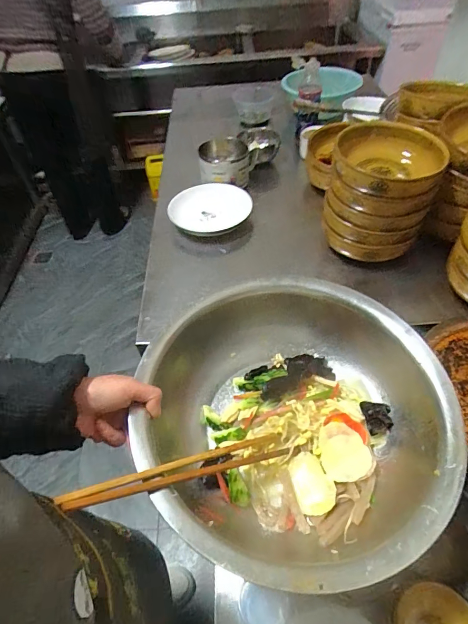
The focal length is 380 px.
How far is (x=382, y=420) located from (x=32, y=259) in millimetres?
2040

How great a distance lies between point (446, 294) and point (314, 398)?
0.441m

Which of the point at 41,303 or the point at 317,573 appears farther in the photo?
the point at 41,303

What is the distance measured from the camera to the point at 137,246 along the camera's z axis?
79.04 inches

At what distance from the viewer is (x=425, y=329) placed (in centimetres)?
69.0

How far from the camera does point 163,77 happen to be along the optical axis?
2003 mm

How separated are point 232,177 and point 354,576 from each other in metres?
0.885

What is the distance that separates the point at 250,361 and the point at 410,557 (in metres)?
0.297

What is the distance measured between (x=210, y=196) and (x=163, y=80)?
146.7 centimetres

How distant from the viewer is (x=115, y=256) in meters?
2.043

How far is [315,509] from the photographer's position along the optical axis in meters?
0.409

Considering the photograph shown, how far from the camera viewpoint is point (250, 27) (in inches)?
87.73

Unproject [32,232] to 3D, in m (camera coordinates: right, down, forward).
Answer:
(-1.109, -0.439, 2.069)

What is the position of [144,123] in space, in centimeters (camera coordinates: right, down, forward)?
(-48.0, -100.6, 200.8)

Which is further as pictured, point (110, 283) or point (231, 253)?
point (110, 283)

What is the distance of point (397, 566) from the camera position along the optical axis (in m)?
0.306

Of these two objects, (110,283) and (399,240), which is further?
(110,283)

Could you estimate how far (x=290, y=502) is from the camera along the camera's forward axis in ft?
1.374

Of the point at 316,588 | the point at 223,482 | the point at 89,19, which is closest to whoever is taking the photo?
the point at 316,588

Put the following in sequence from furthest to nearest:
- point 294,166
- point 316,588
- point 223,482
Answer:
1. point 294,166
2. point 223,482
3. point 316,588

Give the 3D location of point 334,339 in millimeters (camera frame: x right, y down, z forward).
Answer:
(142, 39, 532)

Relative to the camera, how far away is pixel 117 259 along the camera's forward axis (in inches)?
80.46

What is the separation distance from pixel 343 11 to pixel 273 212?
1.991 m
